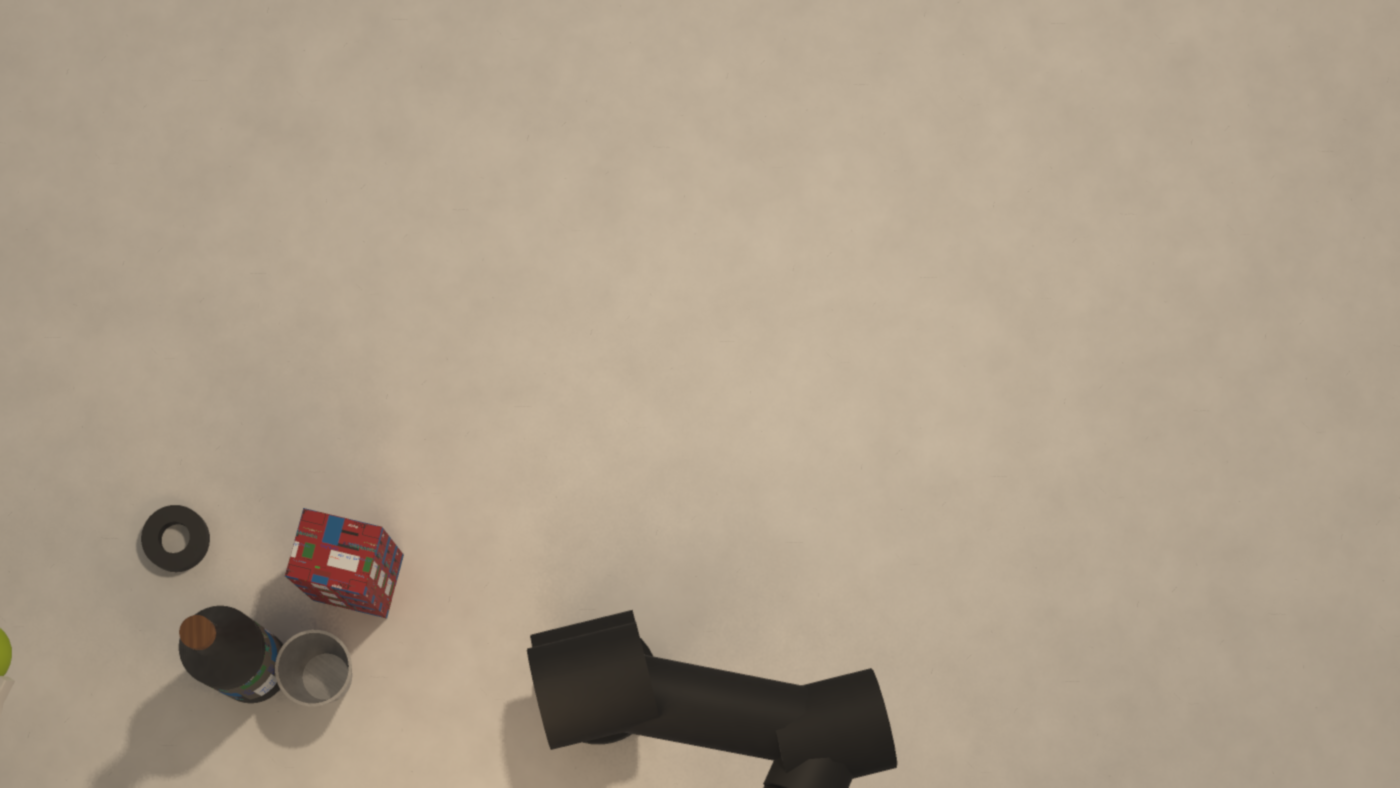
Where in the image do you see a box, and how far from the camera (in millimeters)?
(344, 563), 2494 millimeters

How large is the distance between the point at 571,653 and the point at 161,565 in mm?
553

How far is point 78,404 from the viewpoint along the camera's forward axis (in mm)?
2718

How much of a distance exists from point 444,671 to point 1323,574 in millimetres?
898

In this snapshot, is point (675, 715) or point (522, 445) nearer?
point (675, 715)

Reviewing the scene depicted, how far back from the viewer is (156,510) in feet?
8.841

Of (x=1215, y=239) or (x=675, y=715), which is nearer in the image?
(x=675, y=715)

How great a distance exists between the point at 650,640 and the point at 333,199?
57.1 cm

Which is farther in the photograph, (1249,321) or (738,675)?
(1249,321)

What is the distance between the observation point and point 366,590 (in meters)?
2.498

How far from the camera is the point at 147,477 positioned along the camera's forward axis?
106.37 inches

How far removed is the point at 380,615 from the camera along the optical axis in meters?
2.653

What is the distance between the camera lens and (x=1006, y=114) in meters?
2.780

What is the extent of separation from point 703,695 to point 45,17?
42.27 inches

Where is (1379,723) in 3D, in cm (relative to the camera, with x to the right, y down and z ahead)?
(68.3, 33.1, 264.9)

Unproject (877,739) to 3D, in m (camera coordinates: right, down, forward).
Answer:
(0.159, 0.309, 2.352)

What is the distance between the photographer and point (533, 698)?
104.54 inches

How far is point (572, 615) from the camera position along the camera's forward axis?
8.767 ft
